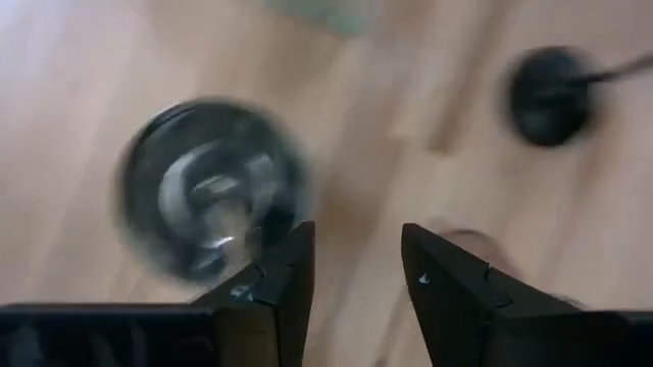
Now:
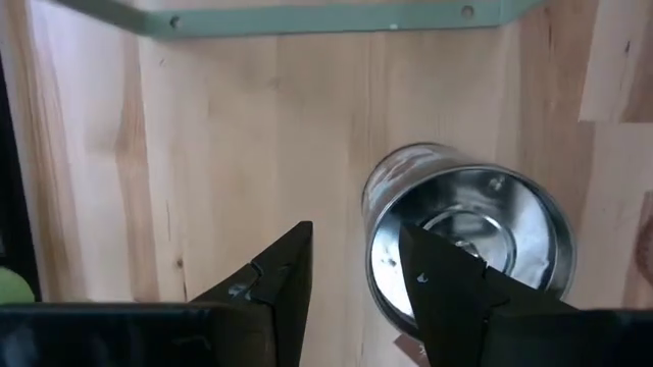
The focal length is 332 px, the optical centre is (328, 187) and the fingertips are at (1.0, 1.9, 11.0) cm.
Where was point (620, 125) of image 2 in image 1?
[426, 153]
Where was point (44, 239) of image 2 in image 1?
out of view
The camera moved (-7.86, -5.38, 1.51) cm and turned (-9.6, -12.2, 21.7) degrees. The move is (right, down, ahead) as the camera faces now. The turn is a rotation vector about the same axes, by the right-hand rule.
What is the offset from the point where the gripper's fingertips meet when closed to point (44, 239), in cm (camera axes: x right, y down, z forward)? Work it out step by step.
Same point in image 1: out of view, so can't triangulate
Estimated depth ≈ 24.2 cm
Right of the camera ≈ -21.0 cm
Down from the camera ≈ 3.8 cm
Offset = (right, down, depth) - fingertips = (-21.0, 3.8, 24.2) - (1.0, 1.9, 11.0) = (-22.0, 1.9, 13.2) cm
Between the fingers? no
